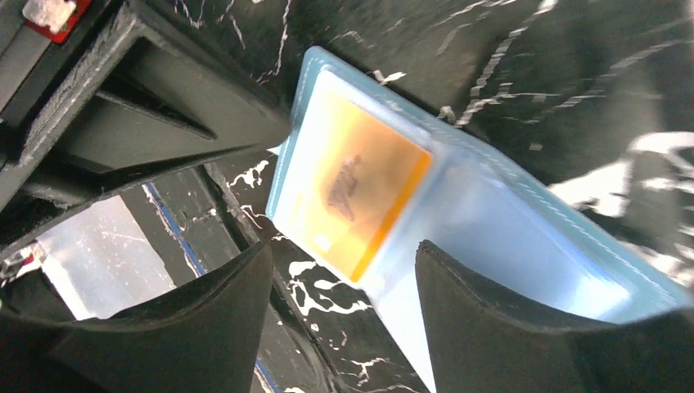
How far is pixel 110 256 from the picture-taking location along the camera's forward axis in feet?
1.32

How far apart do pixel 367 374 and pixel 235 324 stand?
0.16 meters

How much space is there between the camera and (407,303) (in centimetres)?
16.7

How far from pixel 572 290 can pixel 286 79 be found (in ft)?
0.48

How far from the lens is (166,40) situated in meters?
0.10

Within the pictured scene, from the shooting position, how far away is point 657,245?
11.6cm

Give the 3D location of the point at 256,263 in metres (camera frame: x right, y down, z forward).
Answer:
(-0.031, 0.022, 0.122)

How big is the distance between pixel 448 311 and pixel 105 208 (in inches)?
14.51

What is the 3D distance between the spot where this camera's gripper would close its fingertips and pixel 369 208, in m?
0.02

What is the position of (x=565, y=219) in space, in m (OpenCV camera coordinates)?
(0.072, 0.006, 0.116)

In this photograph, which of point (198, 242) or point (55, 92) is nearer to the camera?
point (55, 92)

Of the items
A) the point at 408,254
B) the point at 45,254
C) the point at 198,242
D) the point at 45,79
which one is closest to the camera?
the point at 45,79

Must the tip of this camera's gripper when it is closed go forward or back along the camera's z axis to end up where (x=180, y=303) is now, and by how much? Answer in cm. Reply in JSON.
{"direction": "back", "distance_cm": 6.8}

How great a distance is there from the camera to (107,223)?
366mm

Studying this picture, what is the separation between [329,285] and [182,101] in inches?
5.26

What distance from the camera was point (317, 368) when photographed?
0.27m

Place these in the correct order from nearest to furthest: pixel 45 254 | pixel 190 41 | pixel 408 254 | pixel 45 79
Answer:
1. pixel 45 79
2. pixel 190 41
3. pixel 408 254
4. pixel 45 254

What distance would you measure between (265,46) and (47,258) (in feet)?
2.07

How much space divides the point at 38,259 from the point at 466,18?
77.5cm

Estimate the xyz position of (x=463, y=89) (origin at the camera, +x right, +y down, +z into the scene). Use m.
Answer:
(0.042, -0.040, 0.129)

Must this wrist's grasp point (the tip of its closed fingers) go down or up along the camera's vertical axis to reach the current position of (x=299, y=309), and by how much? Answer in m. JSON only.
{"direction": "down", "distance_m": 0.055}

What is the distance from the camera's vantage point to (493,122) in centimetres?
12.8

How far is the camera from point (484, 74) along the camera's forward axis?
0.404ft

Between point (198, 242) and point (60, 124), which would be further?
point (198, 242)

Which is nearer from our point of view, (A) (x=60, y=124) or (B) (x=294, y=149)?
(A) (x=60, y=124)

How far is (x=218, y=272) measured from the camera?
0.11 metres

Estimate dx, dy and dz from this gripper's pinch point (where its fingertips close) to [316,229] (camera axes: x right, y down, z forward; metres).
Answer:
(-0.014, -0.004, 0.035)
